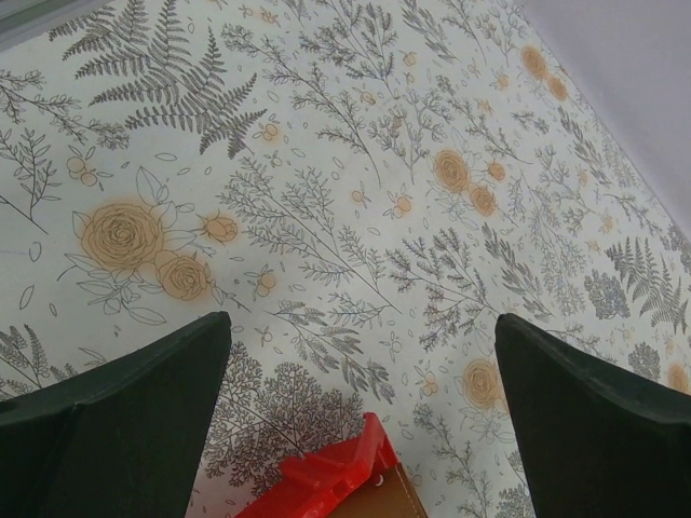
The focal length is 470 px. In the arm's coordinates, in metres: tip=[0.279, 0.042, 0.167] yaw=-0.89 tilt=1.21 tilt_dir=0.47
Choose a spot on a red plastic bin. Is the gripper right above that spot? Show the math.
Red plastic bin: at (322, 477)
Spot straight below the gripper: (240, 358)
Error right in the picture ≈ 0.031 m
Error up in the picture ≈ -0.061 m
Picture right, in the arm's axes = (cos(yaw), sin(yaw)) = (cos(-0.89), sin(-0.89)) = (0.629, -0.777)
Picture up, in the arm's axes = (-sin(yaw), cos(yaw)) = (0.777, 0.629)
Move = error right × picture right + error up × picture up = 0.031 × (0.629, -0.777) + (-0.061) × (0.777, 0.629) = (-0.028, -0.062) m
Goal = tip + move = (0.279, 0.042) + (-0.028, -0.062) = (0.251, -0.020) m
Distance to move = √((-0.028)² + (-0.062)²) = 0.068 m
Lined up (within 0.02 m)? 0.068 ≥ 0.02, so no
